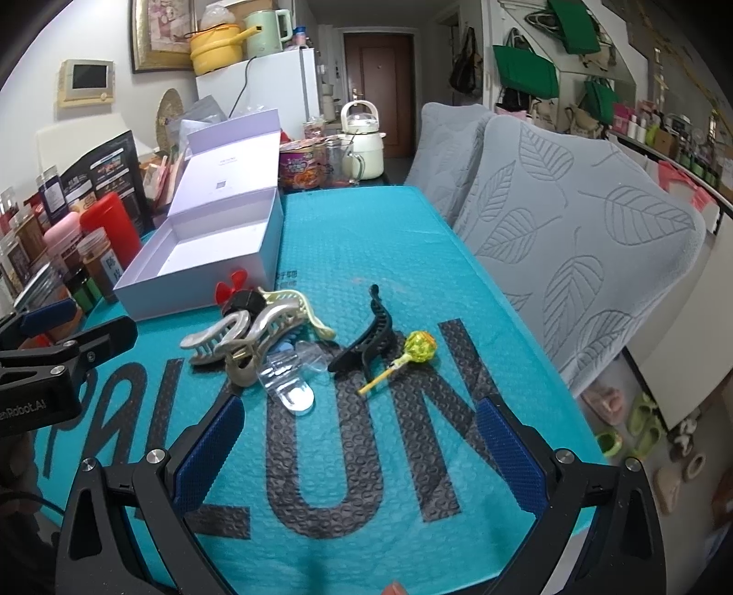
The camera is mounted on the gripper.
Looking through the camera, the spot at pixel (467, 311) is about 10.8 inches away.
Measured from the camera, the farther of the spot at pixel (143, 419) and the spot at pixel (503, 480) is the spot at pixel (143, 419).
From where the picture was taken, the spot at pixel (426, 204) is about 17.8 inches away.
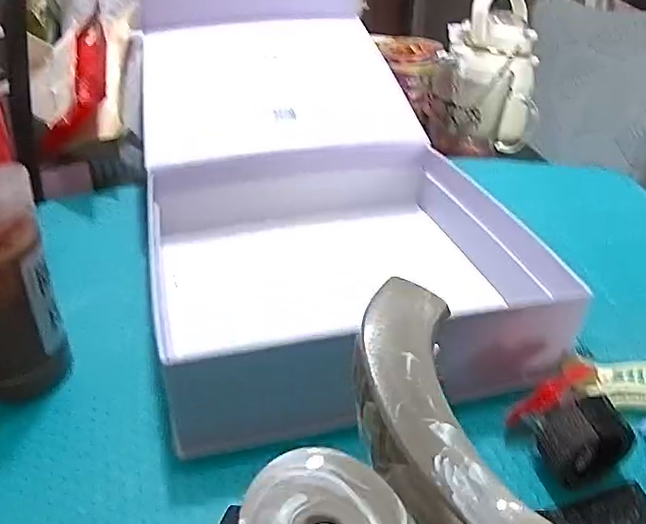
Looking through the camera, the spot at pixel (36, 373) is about 11.2 inches away.
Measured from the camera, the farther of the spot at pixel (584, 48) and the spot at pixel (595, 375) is the spot at pixel (584, 48).
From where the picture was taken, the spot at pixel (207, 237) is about 17.1 inches away.
